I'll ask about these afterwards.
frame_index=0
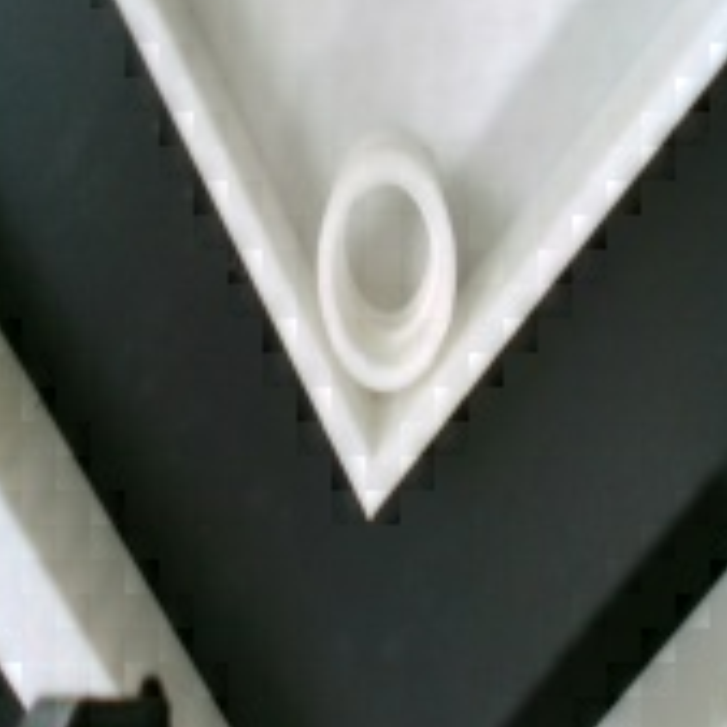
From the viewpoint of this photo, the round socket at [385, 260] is 19 cm away.
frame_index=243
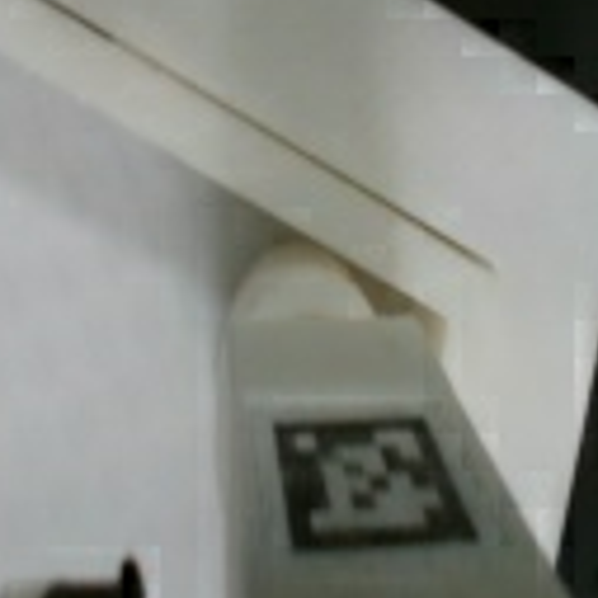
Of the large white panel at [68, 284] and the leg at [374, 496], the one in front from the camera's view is the leg.
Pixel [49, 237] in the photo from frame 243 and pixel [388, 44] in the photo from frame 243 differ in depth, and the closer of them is pixel [388, 44] in the photo from frame 243.
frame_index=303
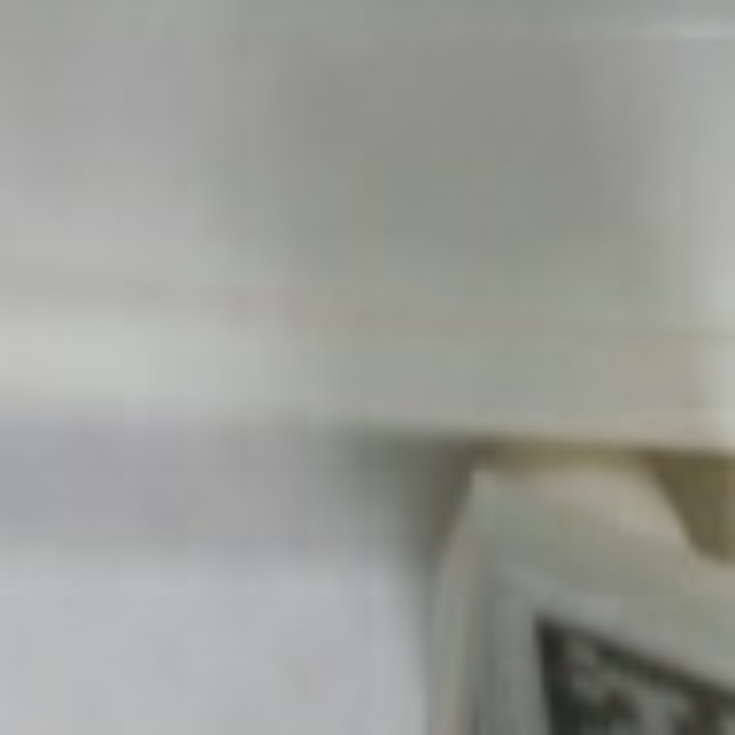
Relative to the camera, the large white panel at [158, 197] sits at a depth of 12 cm.
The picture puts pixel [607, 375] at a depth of 12 cm.
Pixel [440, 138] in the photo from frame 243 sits 12 cm from the camera.
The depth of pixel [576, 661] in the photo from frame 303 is 10 cm.
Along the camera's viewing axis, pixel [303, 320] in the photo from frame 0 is 16 cm out.
